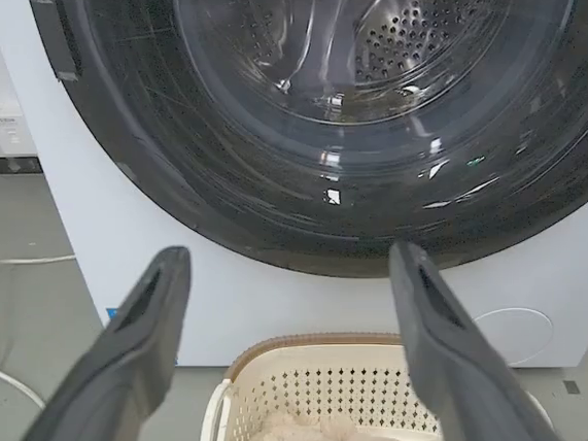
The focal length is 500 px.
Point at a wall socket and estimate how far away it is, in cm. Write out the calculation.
Location: (11, 132)
Opposite edges: (2, 106), (20, 156)
Apparent span = sqrt((20 - 2)^2 + (156 - 106)^2) = 53 px
Real span ≈ 11.0 cm
Depth = focal length * real span / apparent span = 500 * 11.0 / 53 = 103.8 cm
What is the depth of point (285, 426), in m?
0.530
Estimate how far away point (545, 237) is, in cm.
51.6
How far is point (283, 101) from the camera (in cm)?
47.4
